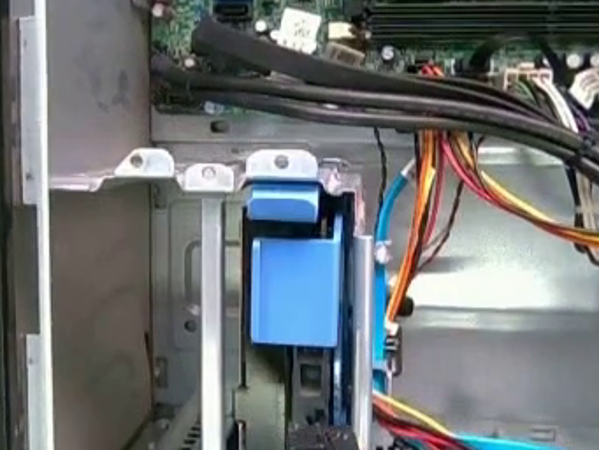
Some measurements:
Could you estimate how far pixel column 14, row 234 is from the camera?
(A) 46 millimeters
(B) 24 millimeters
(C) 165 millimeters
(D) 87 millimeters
C
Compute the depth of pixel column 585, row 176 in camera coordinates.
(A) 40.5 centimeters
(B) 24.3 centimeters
B
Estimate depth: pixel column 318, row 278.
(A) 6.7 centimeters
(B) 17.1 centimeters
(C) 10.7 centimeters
B
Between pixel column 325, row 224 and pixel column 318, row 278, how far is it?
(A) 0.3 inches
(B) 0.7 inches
B
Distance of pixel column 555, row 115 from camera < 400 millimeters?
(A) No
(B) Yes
B
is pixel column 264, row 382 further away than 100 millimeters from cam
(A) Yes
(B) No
A
